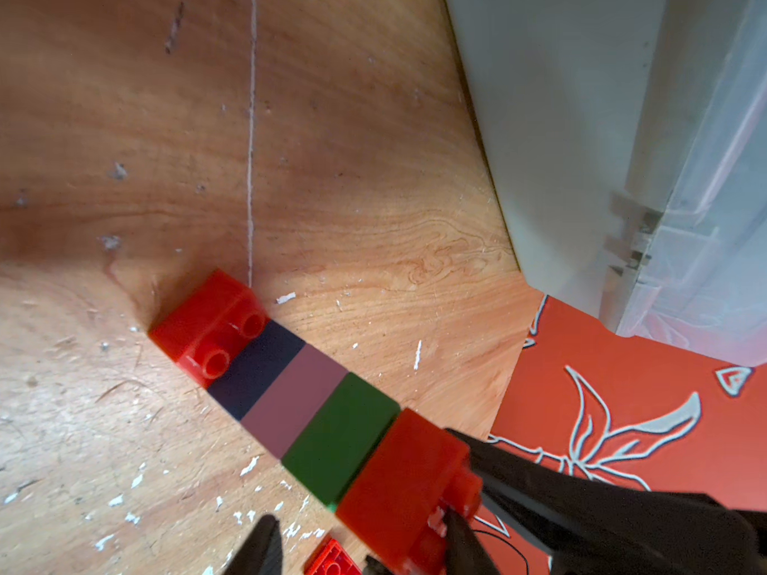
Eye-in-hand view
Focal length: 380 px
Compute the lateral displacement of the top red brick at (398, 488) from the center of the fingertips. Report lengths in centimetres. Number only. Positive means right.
1
